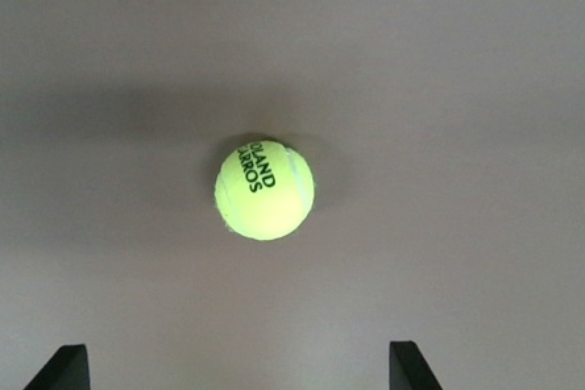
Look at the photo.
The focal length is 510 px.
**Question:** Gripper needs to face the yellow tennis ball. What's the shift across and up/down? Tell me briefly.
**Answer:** It needs 0.8 cm right and 3.1 cm up.

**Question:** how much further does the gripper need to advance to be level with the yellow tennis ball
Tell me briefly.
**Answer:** About 15.9 cm, forward only.

